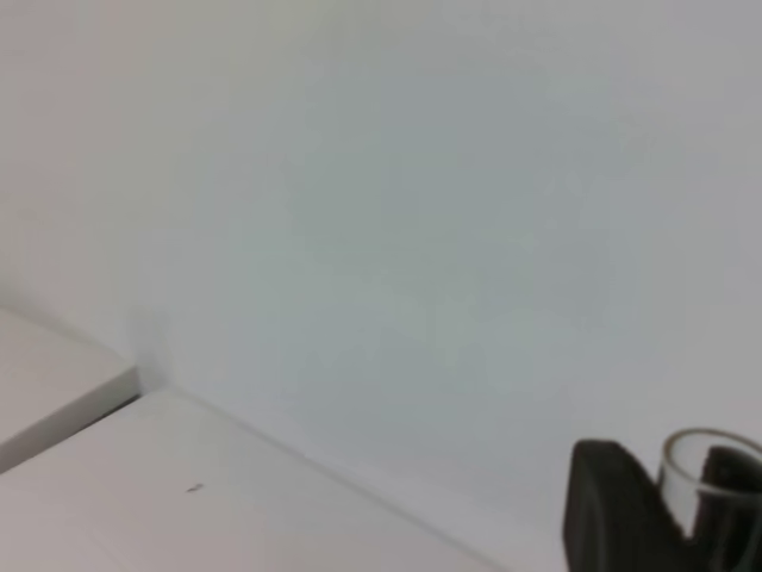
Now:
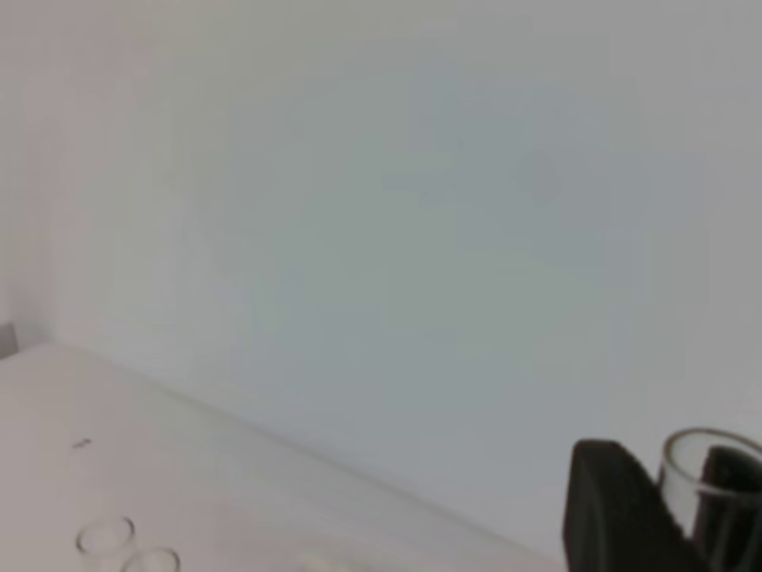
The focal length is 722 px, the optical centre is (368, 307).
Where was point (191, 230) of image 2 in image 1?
[287, 313]
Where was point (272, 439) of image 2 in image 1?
[354, 488]
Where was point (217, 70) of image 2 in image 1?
[310, 193]
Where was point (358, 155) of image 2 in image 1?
[427, 271]
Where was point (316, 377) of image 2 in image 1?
[391, 441]
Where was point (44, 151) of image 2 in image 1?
[166, 238]
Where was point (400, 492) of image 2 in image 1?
[464, 544]
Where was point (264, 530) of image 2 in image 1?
out of view
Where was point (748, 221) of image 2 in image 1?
[754, 360]
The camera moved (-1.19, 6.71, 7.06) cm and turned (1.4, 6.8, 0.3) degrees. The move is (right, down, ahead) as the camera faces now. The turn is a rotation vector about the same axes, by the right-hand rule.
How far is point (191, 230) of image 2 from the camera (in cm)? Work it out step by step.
Match in image 1: (287, 313)
Lens distortion: small
Without the rotation = (287, 313) rotated by (-1.4, -6.8, -0.3) degrees = (199, 332)
Disparity in y = 332 − 230 = 102 px
Pixels from centre = 332 − 307 = 25 px
Depth = (focal length × move down − pixels from centre × move ahead) ÷ disparity = (722 × 6.71 − 25 × 7.06) ÷ 102 = (4844.62 − 176.5) ÷ 102 = 4668.12 ÷ 102 = 45.8 cm
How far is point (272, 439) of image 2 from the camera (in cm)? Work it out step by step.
Match in image 1: (354, 488)
Lens distortion: small
Without the rotation = (354, 488) rotated by (-1.4, -6.8, -0.3) degrees = (268, 509)
Disparity in y = 509 − 439 = 70 px
Pixels from centre = 509 − 307 = 202 px
Depth = (focal length × move down − pixels from centre × move ahead) ÷ disparity = (722 × 6.71 − 202 × 7.06) ÷ 70 = (4844.62 − 1426.12) ÷ 70 = 3418.5 ÷ 70 = 48.8 cm
